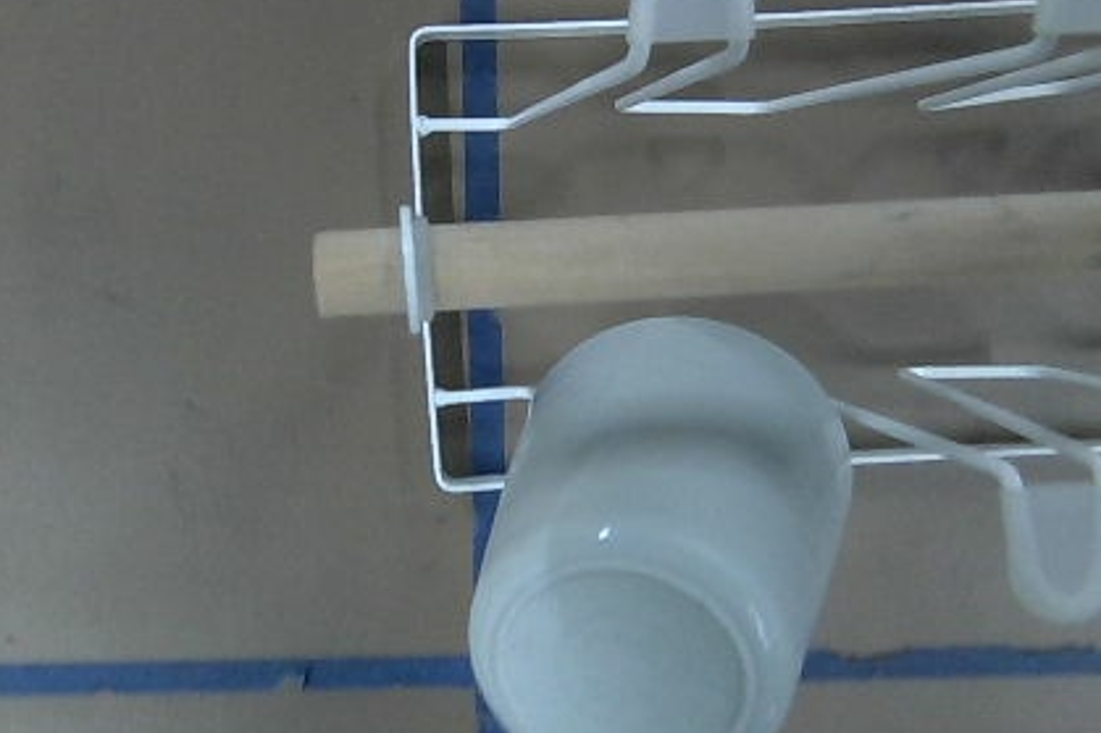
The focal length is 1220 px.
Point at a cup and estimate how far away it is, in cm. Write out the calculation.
Location: (666, 532)
Endpoints: (500, 508), (820, 602)
Apparent size = sqrt((820 - 500)^2 + (602 - 508)^2) = 334 px
True size ≈ 6.3 cm
Distance from the camera = focal length * true size / apparent size = 1220 * 6.3 / 334 = 23.0 cm
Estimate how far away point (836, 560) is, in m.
0.372
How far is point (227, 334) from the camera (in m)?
0.363
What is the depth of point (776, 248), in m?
0.189
